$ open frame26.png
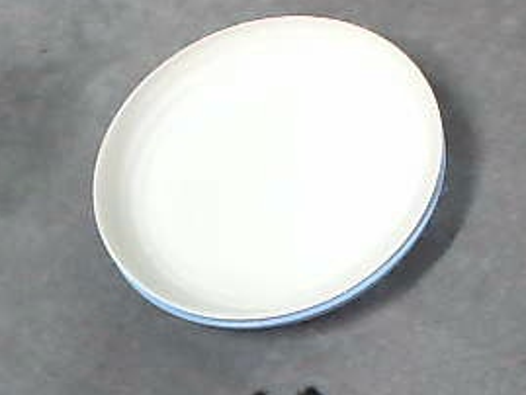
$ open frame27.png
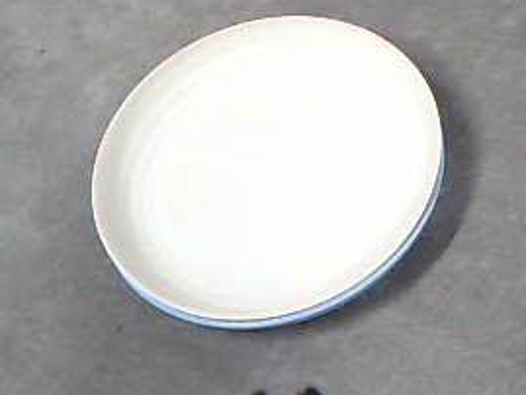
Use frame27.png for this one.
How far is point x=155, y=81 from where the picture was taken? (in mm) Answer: That's 561 millimeters.
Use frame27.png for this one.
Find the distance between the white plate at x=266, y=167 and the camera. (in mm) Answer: Around 518 millimeters.
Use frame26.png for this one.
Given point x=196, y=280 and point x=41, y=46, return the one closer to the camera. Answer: Point x=196, y=280 is nearer the lens.
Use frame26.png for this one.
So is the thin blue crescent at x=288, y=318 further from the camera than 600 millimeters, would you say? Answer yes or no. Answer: No
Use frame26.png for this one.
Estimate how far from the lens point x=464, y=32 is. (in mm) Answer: Around 549 millimeters.
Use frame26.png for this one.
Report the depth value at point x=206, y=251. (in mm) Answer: I'd estimate 496 millimeters.
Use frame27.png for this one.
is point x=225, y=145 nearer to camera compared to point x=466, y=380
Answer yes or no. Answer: No
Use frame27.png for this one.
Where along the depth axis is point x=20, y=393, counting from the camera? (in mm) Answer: Estimated at 487 millimeters.
